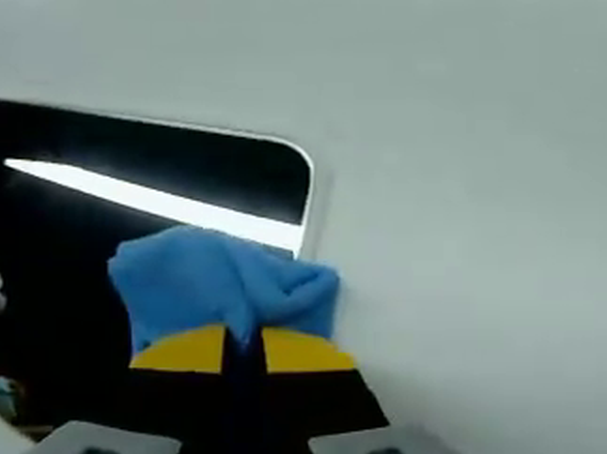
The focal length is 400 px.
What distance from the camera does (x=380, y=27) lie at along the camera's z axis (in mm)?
171

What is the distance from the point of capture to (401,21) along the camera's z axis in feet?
0.559

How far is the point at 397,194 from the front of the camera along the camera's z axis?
15.0 cm

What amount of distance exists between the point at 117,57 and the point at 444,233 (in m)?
0.180

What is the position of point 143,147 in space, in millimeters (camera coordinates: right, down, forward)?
(-68, -33, 156)

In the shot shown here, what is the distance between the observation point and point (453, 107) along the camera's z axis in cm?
15.7

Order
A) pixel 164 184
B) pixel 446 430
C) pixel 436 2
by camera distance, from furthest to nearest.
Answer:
pixel 436 2
pixel 164 184
pixel 446 430

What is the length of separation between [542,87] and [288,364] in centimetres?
16.4

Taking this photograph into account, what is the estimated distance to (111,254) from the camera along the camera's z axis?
14.6 centimetres

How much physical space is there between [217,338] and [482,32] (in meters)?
0.178

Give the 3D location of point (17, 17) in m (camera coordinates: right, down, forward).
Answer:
(-0.201, -0.145, 0.199)

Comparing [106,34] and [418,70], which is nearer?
[418,70]

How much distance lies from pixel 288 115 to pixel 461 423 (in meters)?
0.142

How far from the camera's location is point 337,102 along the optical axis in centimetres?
16.1

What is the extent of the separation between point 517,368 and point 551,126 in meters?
0.103

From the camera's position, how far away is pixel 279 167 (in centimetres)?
15.0

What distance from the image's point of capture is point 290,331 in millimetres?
112

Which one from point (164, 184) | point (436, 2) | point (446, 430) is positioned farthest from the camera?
point (436, 2)

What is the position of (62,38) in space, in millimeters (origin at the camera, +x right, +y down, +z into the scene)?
(-144, -112, 187)

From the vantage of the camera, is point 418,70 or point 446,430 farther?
point 418,70

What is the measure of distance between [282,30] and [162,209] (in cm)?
10.2

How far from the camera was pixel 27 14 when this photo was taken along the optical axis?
199mm

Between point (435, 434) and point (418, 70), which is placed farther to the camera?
point (418, 70)
